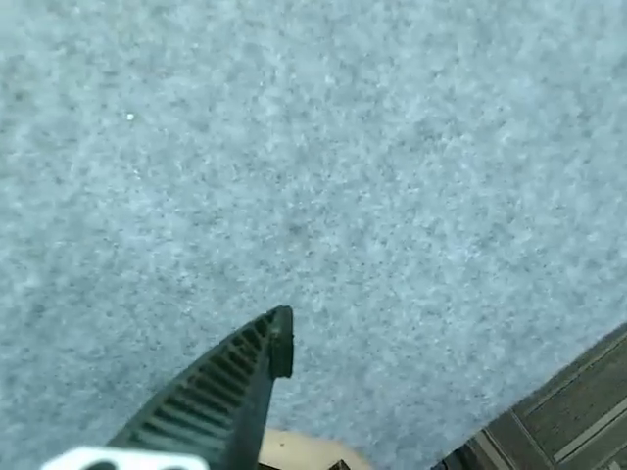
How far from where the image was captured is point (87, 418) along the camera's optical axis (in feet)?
0.523

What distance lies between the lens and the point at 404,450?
179 mm

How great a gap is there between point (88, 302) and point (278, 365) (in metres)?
0.080

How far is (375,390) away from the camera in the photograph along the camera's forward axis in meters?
0.173

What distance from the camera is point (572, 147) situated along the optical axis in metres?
0.166

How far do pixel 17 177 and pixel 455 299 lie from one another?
158 mm

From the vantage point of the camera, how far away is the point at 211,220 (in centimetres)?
15.2

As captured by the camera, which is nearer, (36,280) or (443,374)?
(36,280)

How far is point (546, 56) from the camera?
160 mm

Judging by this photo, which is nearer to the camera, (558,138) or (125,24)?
(125,24)

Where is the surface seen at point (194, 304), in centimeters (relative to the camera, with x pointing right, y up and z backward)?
(-4.6, -2.4, -15.6)

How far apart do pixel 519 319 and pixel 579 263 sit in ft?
0.105

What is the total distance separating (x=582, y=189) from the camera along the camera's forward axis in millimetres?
169

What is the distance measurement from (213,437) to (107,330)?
0.094 metres

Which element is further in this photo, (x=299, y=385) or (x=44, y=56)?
(x=299, y=385)

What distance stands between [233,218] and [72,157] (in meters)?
0.055

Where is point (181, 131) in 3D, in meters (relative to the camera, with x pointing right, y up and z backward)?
(-0.047, 0.035, -0.146)

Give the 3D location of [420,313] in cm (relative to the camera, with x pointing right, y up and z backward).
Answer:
(3.7, -3.0, -16.9)

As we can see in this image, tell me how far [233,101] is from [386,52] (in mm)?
55

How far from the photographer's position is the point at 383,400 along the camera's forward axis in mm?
174

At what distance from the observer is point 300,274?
16.0cm
